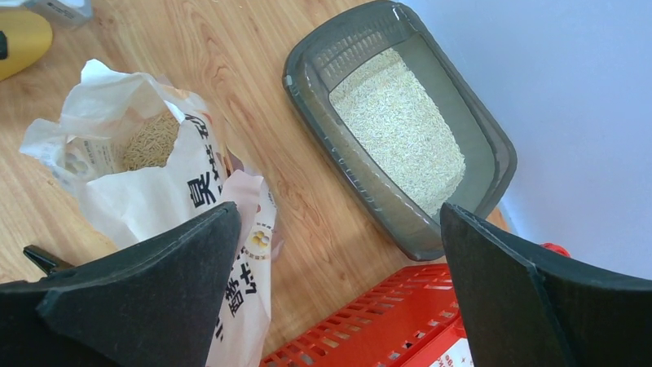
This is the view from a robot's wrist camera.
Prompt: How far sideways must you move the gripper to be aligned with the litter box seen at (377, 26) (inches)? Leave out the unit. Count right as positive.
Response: 2.2

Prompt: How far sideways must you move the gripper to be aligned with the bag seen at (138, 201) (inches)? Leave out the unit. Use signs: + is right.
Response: -4.0

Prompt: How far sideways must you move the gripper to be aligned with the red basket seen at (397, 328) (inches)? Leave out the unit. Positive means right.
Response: 2.4

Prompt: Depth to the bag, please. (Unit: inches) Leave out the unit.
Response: 7.2

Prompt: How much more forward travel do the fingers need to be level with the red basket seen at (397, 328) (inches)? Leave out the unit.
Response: 0.7

